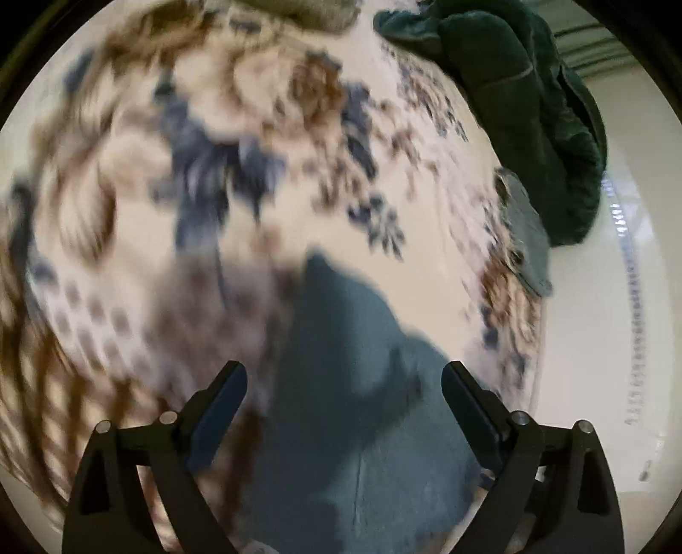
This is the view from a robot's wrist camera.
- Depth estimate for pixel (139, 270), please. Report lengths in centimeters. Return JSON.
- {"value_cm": 11.5}
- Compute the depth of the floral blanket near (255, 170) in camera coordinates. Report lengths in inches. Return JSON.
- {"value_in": 6.4}
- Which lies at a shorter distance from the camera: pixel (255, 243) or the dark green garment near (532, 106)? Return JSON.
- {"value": "pixel (255, 243)"}
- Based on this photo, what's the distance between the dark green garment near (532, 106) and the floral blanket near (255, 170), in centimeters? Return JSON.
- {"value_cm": 61.3}
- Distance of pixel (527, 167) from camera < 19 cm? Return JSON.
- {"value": false}
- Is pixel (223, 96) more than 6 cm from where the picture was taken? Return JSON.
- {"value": true}
